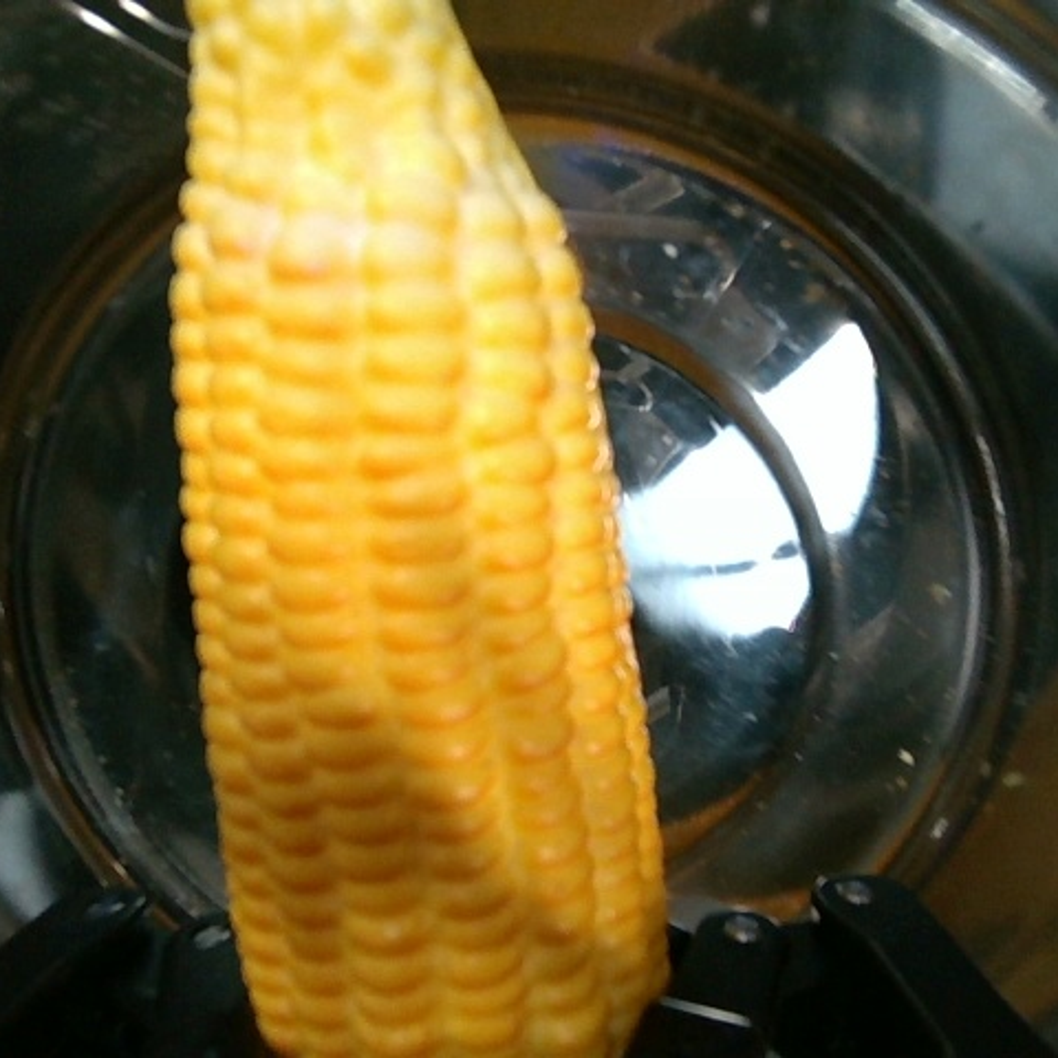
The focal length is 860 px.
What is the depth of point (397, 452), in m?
0.082
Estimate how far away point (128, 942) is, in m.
0.104
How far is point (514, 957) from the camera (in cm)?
8.8
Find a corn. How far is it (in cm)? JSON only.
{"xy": [422, 682], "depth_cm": 8.2}
